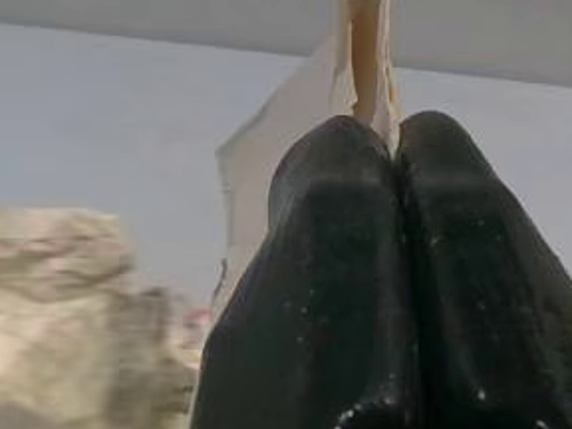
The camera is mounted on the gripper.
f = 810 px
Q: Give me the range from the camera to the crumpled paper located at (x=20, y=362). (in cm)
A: 26.2 centimeters.
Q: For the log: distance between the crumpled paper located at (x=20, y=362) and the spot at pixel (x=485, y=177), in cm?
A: 21.6 centimeters.
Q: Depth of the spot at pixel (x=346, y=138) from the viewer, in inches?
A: 3.4 inches.
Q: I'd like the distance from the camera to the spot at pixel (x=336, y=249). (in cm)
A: 6.6 centimeters.
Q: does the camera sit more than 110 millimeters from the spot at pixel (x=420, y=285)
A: No.
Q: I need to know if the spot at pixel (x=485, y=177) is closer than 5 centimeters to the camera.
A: No.
